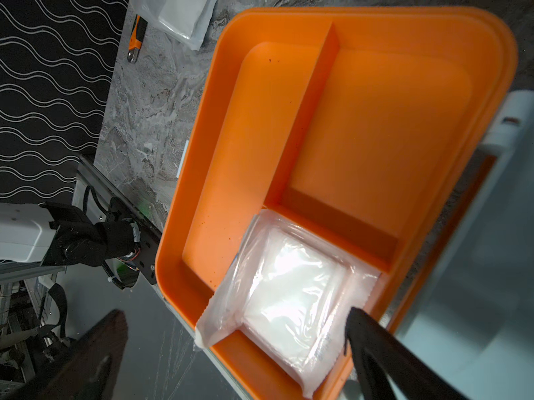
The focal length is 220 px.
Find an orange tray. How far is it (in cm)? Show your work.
Position in the image: (350, 102)
Edges: (193, 128), (446, 199)
Size in pixels = √((446 − 193)² + (199 − 128)²) = 263 px
Real size ≈ 16.3 cm
Depth = focal length × real size / size in pixels = 220 × 16.3 / 263 = 13.6 cm
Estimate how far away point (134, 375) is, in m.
0.439
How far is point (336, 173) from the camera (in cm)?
14.0
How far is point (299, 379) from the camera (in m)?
0.147
